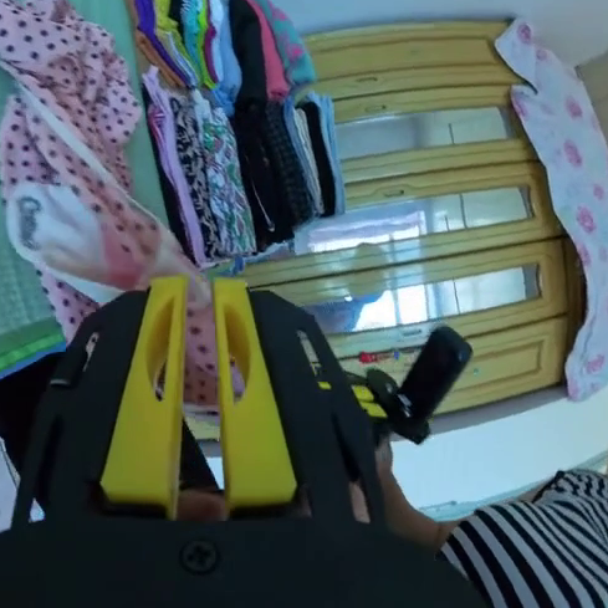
Q1. How far from the camera would you say point 414,85 is? Tell me briefly.
A1. Estimated at 5.0 ft.

Q2. If I drew a straight line from point 400,106 to point 432,118, how long would it be? Tell me briefly.
A2. Straight line: 0.6 ft.

Q3. Which is closer: point 432,118, point 271,144? Tell me briefly.
A3. Point 271,144, by the look of it.

Q4. the depth at point 330,244? Tell me briefly.
A4. Roughly 5.6 ft.

